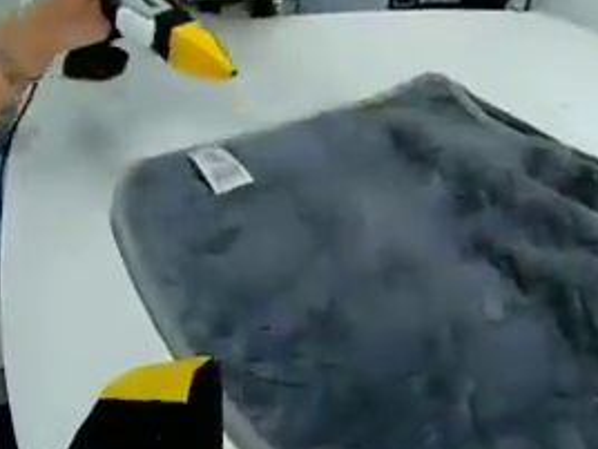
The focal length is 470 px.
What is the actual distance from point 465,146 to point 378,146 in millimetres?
71

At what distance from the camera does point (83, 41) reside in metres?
0.33

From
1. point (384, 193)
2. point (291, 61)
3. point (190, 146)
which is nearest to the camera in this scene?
point (384, 193)

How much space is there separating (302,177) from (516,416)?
22.3 centimetres

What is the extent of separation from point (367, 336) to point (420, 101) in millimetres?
284

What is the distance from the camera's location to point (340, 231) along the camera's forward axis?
0.29 meters

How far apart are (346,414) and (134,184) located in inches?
8.91

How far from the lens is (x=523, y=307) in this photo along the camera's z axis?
8.89 inches

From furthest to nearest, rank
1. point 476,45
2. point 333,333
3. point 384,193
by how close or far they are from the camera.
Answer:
point 476,45 → point 384,193 → point 333,333

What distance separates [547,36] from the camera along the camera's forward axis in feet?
2.66

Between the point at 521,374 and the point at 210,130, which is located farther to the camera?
the point at 210,130

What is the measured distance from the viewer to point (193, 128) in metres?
0.42

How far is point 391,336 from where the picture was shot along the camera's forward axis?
0.22m

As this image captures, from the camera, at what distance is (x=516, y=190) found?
29.2 centimetres

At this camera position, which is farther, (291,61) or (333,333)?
(291,61)

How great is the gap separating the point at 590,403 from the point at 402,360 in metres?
0.09

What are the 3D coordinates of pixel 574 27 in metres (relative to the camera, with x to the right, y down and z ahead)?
(0.648, -0.479, 0.930)

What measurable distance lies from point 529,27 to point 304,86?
66.0 cm

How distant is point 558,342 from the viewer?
204mm

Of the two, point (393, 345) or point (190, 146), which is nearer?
point (393, 345)

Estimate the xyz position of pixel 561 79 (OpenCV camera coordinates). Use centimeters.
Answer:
(37.3, -21.0, 58.4)

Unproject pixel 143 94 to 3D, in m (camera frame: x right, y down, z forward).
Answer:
(-0.175, -0.128, 0.482)

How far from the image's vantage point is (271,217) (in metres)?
0.31
